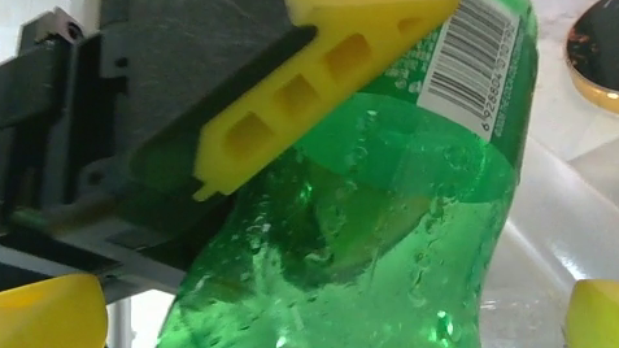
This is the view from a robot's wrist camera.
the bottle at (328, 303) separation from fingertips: 0.005 m
